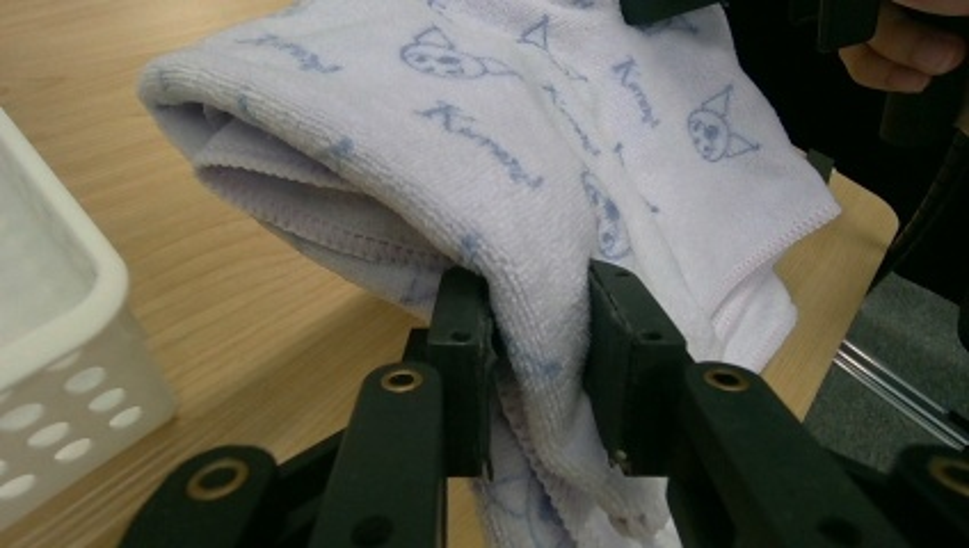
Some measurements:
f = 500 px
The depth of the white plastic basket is 5.2 inches.
